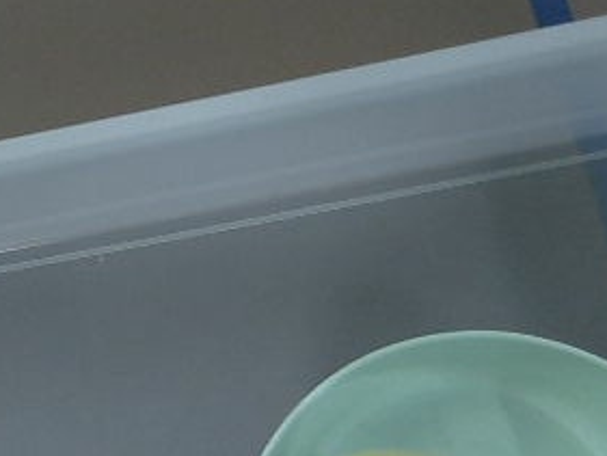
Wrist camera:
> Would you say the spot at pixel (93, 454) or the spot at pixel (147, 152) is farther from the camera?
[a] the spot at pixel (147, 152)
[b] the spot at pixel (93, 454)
b
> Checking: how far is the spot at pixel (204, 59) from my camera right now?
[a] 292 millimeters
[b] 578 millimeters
a
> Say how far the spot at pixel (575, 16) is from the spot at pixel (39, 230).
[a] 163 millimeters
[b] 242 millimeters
a
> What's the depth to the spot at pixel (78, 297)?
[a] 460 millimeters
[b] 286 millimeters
b
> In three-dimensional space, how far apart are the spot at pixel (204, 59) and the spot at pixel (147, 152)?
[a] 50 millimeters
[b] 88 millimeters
b
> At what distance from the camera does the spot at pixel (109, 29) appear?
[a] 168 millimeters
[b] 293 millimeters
b
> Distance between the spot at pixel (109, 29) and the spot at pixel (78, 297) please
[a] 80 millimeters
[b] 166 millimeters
a
